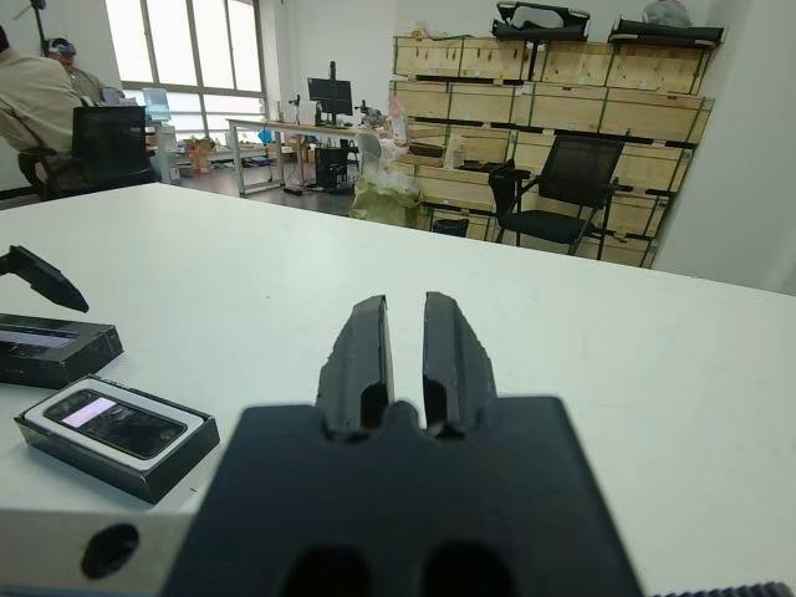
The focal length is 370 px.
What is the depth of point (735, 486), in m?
0.226
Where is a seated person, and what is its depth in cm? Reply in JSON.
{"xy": [39, 107], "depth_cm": 176.3}
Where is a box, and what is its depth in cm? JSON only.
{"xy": [151, 463], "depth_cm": 19.2}
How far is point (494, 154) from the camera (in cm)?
275.9
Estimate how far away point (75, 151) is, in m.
1.801
